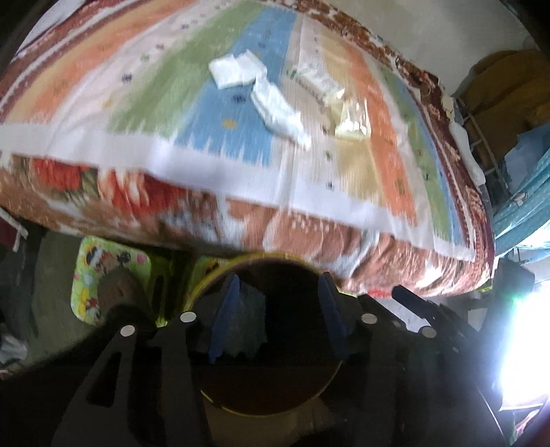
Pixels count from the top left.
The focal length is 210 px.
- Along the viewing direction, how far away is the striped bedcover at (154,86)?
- Maybe 21.1 cm.
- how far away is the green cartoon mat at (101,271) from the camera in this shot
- 36.4 cm, roughly.
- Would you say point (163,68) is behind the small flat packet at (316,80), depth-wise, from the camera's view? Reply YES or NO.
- NO
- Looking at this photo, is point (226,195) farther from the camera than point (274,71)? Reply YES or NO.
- NO
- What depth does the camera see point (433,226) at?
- 39.2 cm, roughly.
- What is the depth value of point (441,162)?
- About 55.8 cm from the camera.
